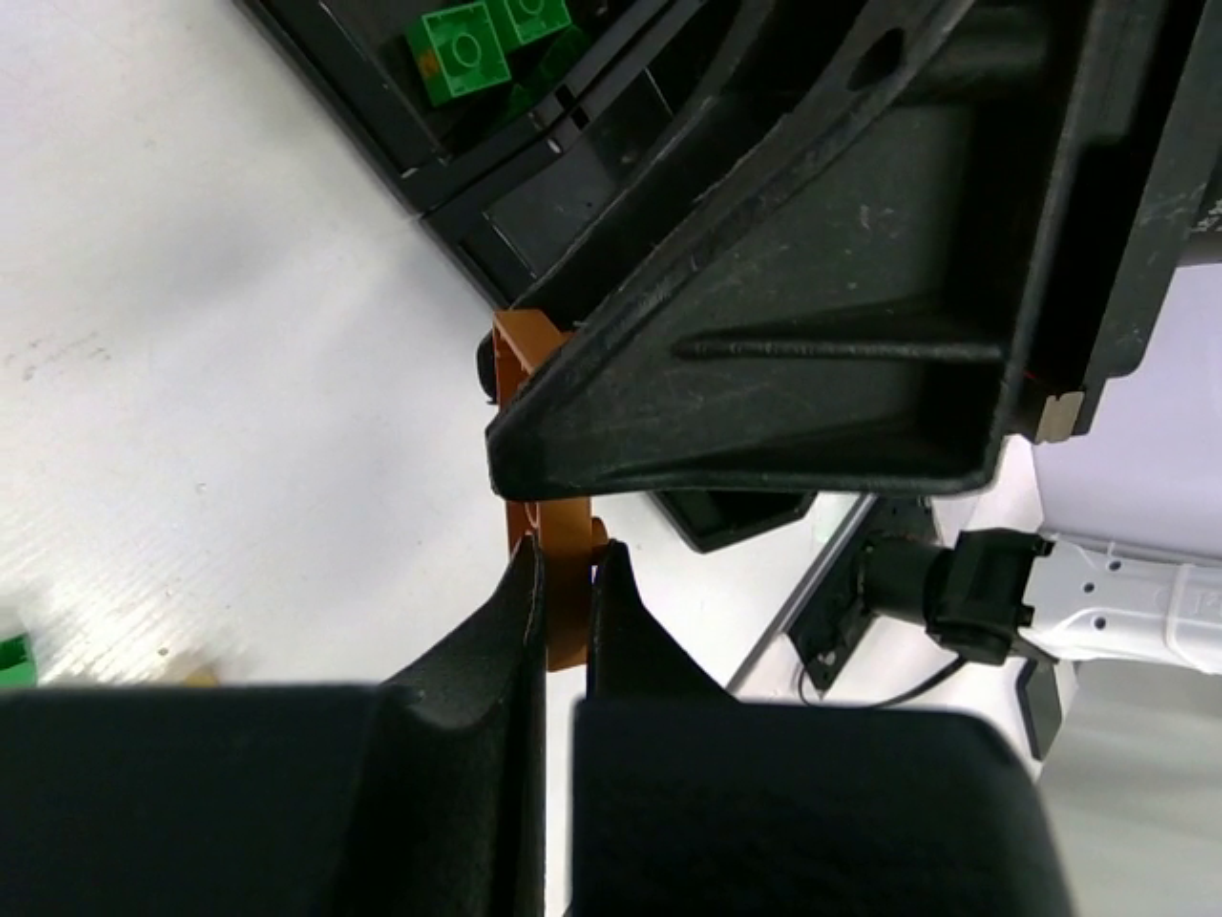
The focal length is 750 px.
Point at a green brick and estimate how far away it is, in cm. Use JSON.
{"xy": [455, 48], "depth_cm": 30.8}
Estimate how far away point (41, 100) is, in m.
0.241
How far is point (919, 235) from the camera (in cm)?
11.0
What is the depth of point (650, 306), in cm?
11.1
